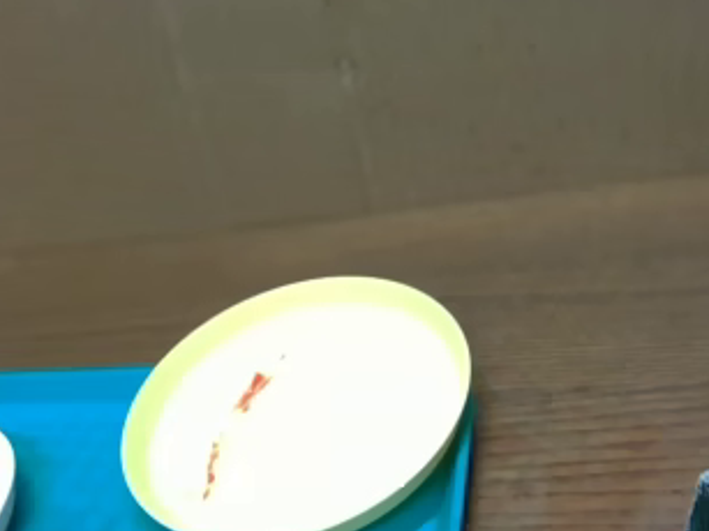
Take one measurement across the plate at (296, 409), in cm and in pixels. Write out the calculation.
True span ~ 17.9 cm
Edge pixels: (134, 498), (460, 335)
Span in the image = sqrt((460 - 134)**2 + (498 - 335)**2) = 364 px
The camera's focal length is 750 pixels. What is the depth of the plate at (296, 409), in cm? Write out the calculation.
Depth = focal length * true span / span in the image = 750 * 17.9 / 364 = 36.9 cm
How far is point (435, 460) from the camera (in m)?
0.330
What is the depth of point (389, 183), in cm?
64.3
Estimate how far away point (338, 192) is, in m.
0.660
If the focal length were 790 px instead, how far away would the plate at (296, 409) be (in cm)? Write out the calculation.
Depth = focal length * true span / span in the image = 790 * 17.9 / 364 = 38.8 cm
